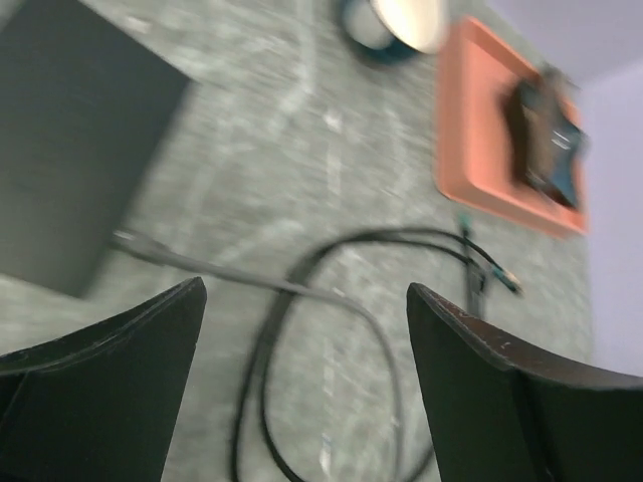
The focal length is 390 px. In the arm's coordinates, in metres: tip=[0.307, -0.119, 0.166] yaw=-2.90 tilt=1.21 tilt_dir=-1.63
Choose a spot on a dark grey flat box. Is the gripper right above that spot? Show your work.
Dark grey flat box: at (70, 151)
Going straight down, the gripper lands at: (172, 306)
Offset right in the image ≈ -0.074 m
Offset up in the image ≈ 0.081 m
Image right, in the arm's axes = (cos(yaw), sin(yaw)) = (cos(-2.90), sin(-2.90)) = (-0.971, -0.239)
Image up, in the arm's axes = (-sin(yaw), cos(yaw)) = (0.239, -0.971)
Move = offset right × image right + offset up × image up = -0.074 × (-0.971, -0.239) + 0.081 × (0.239, -0.971) = (0.091, -0.061) m
Goal = tip + move = (0.307, -0.119) + (0.091, -0.061) = (0.398, -0.180) m
Length of the move = √(0.091² + (-0.061)²) = 0.110 m
Lined up (within 0.02 m)? 0.110 ≥ 0.02, so no
